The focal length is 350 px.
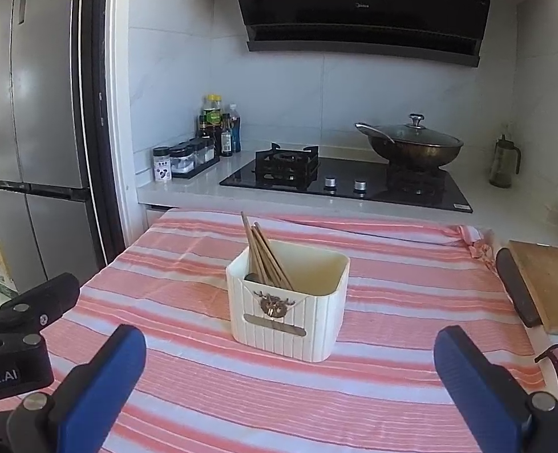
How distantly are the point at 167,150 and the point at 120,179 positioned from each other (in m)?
0.18

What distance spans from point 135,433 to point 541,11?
1.48 metres

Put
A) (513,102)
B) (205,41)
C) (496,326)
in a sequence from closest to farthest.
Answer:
(496,326) < (513,102) < (205,41)

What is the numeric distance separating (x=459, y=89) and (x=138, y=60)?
3.801ft

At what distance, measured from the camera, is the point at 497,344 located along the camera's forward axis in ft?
1.56

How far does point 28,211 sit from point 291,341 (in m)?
1.30

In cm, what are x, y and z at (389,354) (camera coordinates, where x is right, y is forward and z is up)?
(16.8, 49.4, -19.7)

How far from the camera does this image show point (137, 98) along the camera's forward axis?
37.89 inches

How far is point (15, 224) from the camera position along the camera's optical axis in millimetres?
1274

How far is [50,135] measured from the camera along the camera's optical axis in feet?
3.28

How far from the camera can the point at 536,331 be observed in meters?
0.45

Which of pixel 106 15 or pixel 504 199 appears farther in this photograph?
pixel 504 199

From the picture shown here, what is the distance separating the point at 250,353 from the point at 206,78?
3.965 ft

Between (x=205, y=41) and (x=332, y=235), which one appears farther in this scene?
(x=205, y=41)

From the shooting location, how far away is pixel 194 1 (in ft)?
3.72

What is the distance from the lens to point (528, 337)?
0.47 meters

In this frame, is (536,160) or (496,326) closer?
(496,326)

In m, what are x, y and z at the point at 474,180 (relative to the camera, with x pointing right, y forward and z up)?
(0.737, 1.170, 0.171)

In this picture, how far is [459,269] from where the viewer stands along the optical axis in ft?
2.32

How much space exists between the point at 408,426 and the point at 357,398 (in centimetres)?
8.2

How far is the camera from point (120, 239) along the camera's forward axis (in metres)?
1.05

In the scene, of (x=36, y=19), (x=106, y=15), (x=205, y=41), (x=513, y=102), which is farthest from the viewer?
(x=205, y=41)

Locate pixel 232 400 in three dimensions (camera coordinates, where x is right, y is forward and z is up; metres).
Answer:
(-0.063, 0.423, -0.231)
